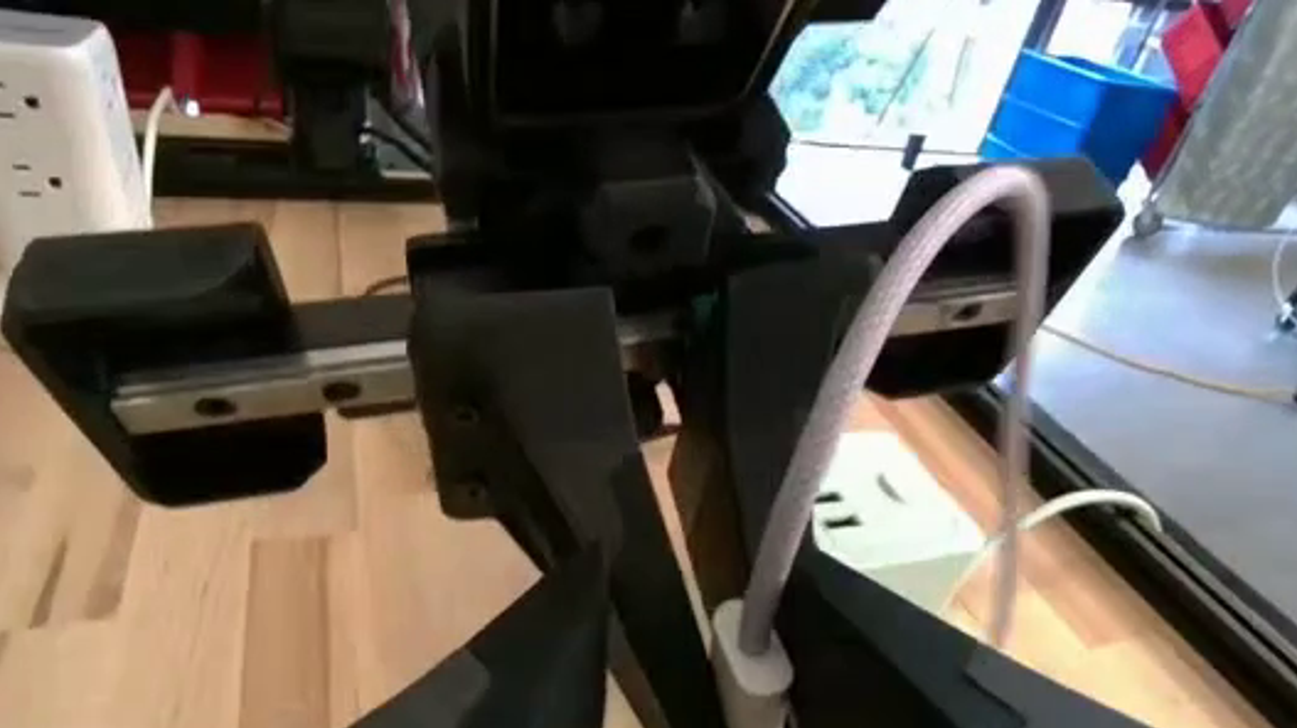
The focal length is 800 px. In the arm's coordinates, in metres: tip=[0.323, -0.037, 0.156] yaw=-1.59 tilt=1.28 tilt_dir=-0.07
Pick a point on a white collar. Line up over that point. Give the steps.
White collar: pixel (751, 665)
Spot straight below the gripper: (699, 588)
Gap right in the picture ~ 0.006 m
Gap up in the picture ~ -0.012 m
Picture right, in the arm's axes = (cos(yaw), sin(yaw)) = (cos(-1.59), sin(-1.59)) = (-0.019, -1.000)
Picture up, in the arm's axes = (-sin(yaw), cos(yaw)) = (1.000, -0.019)
Move = gap right * picture right + gap up * picture up = 0.006 * (-0.019, -1.000) + (-0.012) * (1.000, -0.019) = (-0.012, -0.006) m
Goal = tip + move = (0.323, -0.037) + (-0.012, -0.006) = (0.311, -0.043) m
Distance to move = sqrt((-0.012)**2 + (-0.006)**2) = 0.013 m
Lined up before the move (within 0.02 m)? 0.013 < 0.02, so yes
